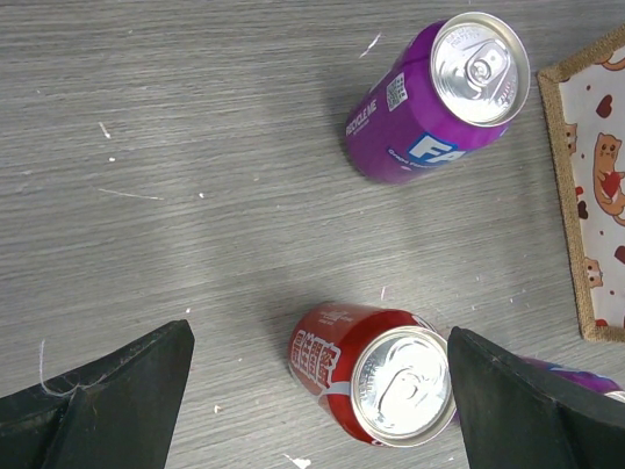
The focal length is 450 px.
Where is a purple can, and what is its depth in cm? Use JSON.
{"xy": [455, 87], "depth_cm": 20.8}
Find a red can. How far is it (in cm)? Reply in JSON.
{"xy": [373, 365], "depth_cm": 19.2}
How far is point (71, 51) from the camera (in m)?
0.27
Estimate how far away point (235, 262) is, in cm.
29.3
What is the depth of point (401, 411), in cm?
19.4
